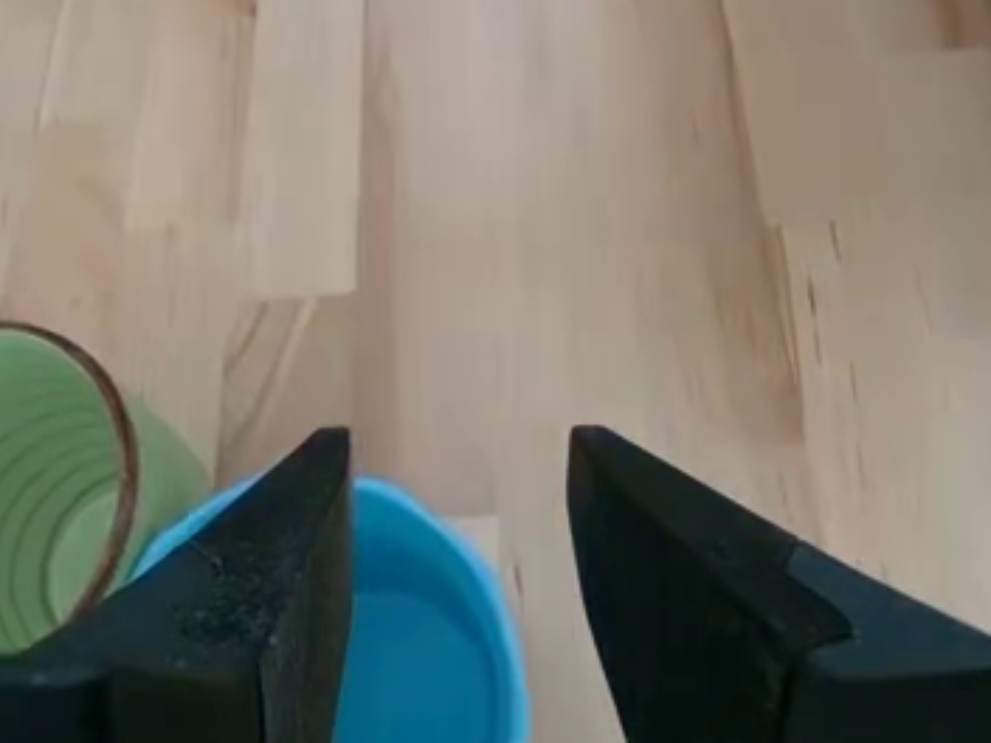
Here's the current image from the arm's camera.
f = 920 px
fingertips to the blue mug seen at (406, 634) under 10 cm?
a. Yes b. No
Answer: b
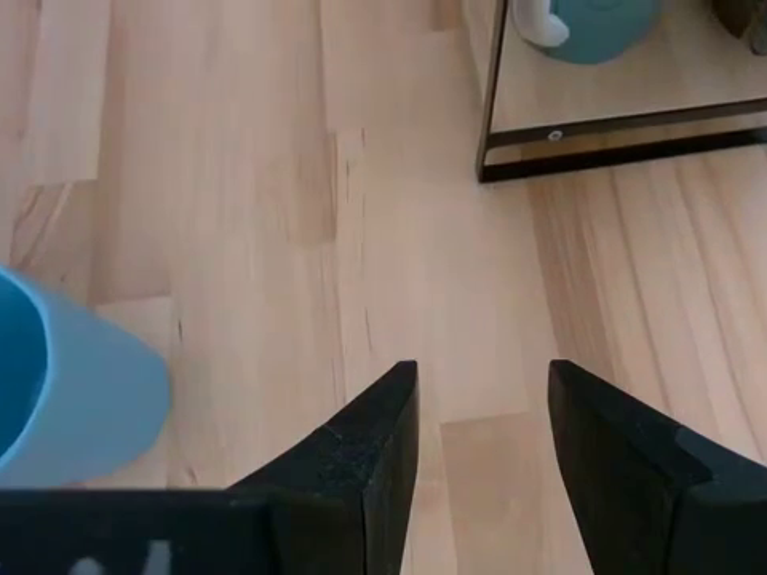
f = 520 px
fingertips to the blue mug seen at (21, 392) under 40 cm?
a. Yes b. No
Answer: a
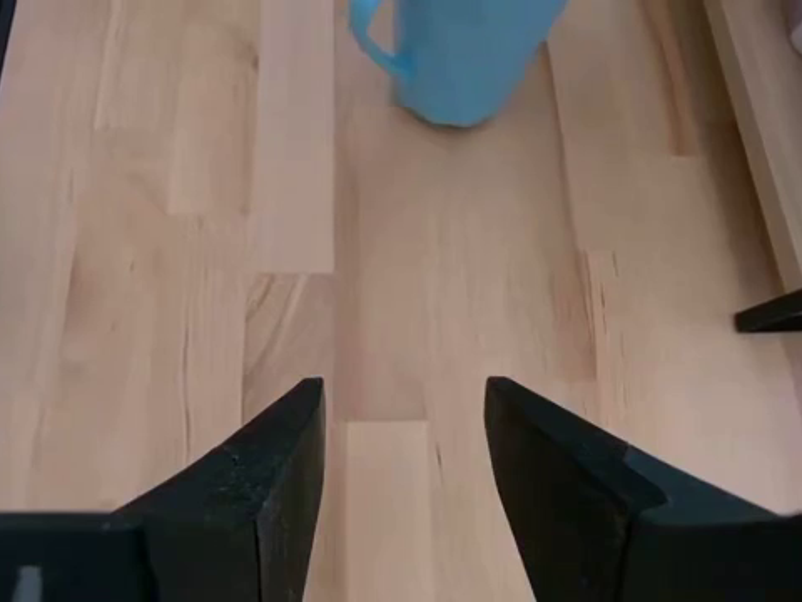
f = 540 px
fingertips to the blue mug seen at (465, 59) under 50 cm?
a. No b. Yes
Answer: b
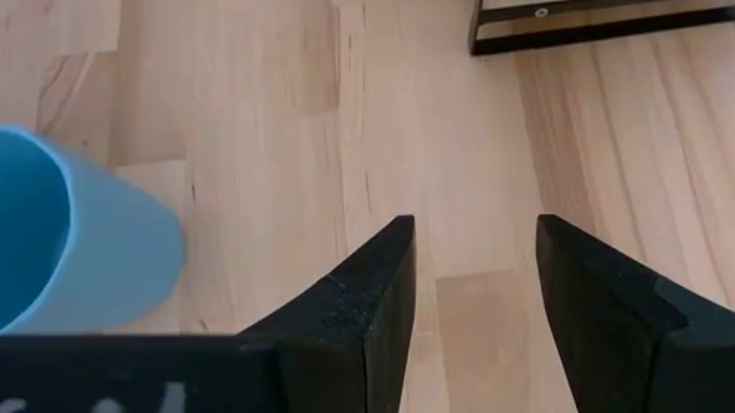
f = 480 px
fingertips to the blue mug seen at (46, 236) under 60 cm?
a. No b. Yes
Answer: b
